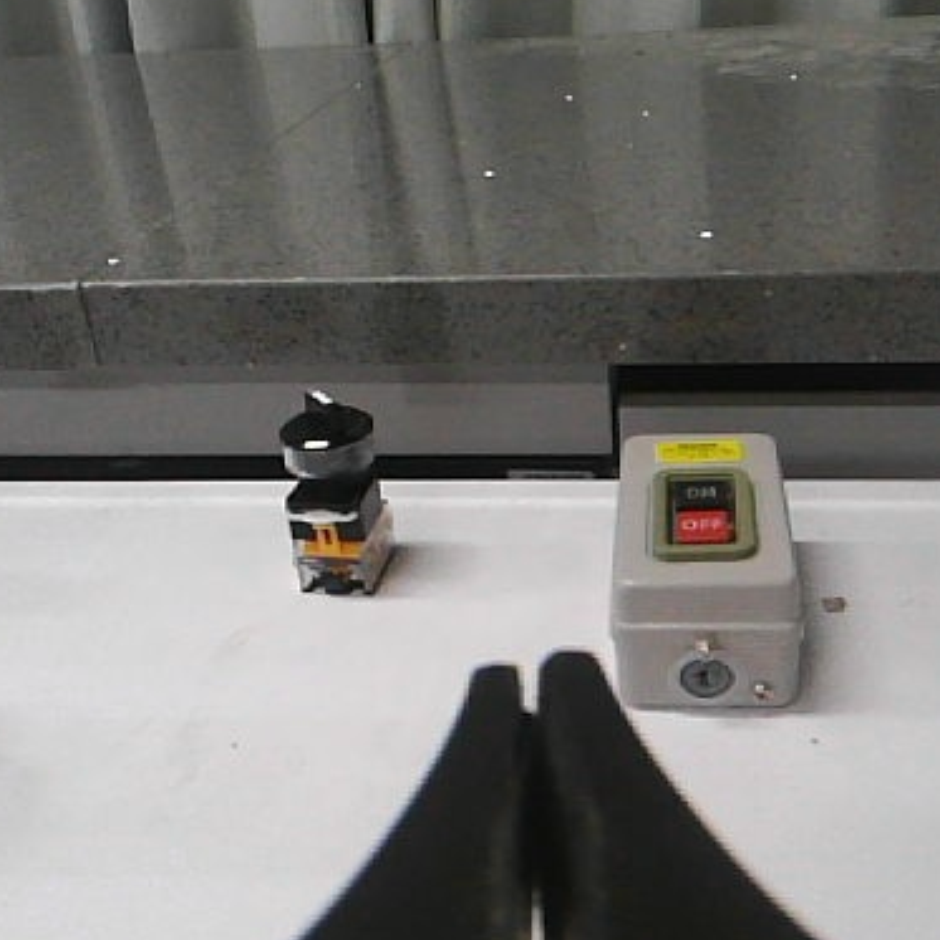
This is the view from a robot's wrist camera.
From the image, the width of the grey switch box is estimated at 2.2 in.
